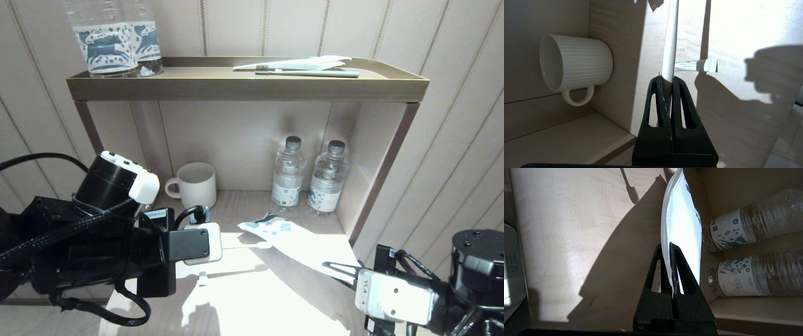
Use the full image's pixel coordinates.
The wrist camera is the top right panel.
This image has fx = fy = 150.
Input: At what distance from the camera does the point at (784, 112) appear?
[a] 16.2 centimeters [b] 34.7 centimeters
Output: a
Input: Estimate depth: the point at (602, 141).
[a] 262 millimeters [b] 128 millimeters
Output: a
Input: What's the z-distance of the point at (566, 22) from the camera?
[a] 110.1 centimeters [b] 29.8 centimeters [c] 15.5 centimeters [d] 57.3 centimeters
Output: b
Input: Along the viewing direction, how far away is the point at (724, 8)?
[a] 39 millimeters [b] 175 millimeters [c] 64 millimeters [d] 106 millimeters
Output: b
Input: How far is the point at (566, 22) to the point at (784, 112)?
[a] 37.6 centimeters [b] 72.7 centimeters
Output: a
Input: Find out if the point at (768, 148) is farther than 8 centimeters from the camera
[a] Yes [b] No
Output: a
